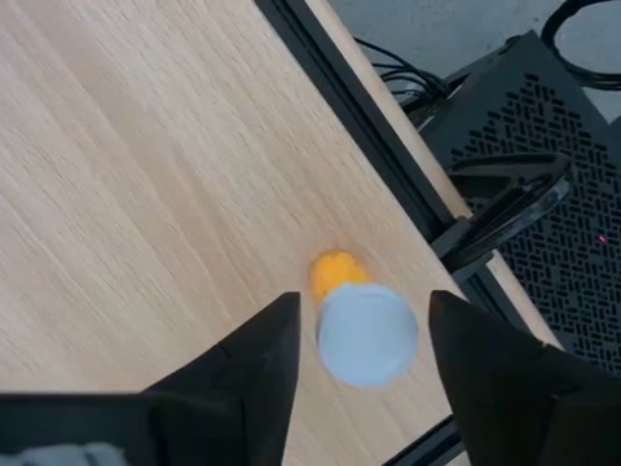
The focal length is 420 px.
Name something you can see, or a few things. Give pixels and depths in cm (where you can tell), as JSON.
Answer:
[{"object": "small orange medicine bottle", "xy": [342, 275]}, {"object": "white cap", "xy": [366, 333], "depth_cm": 10.6}]

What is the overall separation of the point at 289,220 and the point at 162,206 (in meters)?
0.047

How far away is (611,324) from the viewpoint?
0.532m

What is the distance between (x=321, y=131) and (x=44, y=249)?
0.111 m

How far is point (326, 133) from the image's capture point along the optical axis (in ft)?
0.512

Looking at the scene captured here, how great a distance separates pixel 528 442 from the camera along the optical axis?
0.063 m

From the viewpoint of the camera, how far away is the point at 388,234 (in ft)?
0.538

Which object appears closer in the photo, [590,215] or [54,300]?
[54,300]

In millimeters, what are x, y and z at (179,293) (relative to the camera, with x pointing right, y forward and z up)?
(-50, 163, -23)

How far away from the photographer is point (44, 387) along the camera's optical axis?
0.542 feet

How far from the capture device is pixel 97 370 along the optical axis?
165mm

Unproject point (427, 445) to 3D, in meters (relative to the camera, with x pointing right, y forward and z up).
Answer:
(0.054, 0.190, -0.098)

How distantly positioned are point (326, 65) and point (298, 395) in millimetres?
139

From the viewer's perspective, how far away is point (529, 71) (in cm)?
47.5

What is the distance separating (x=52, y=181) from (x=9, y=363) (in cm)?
7.2

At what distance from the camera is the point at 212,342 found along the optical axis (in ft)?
0.547
